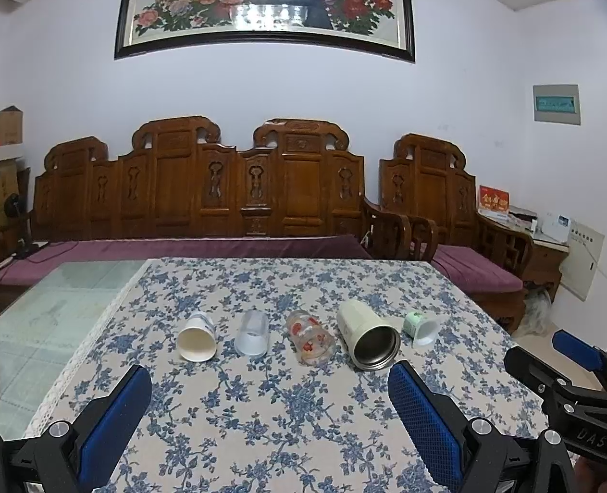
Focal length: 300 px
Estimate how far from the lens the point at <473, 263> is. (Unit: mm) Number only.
1354

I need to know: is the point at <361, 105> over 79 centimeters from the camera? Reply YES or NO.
YES

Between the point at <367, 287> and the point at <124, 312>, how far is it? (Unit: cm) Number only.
63.4

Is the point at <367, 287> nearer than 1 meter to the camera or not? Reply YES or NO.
YES

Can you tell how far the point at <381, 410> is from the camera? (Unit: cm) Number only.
39.1

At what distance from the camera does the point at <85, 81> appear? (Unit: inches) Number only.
50.8

